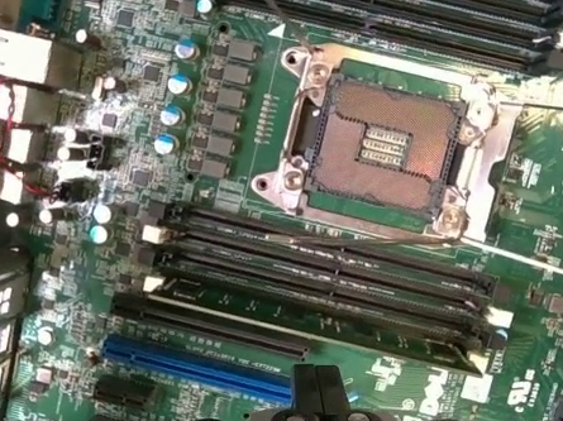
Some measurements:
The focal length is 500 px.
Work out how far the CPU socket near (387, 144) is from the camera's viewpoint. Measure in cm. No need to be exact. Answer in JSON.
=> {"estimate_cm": 22}
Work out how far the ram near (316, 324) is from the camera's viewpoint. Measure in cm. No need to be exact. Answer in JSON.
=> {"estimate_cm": 20}
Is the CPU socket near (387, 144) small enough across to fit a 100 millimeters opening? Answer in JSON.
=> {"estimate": true}
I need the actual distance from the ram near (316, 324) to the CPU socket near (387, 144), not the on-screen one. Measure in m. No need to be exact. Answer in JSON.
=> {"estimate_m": 0.08}
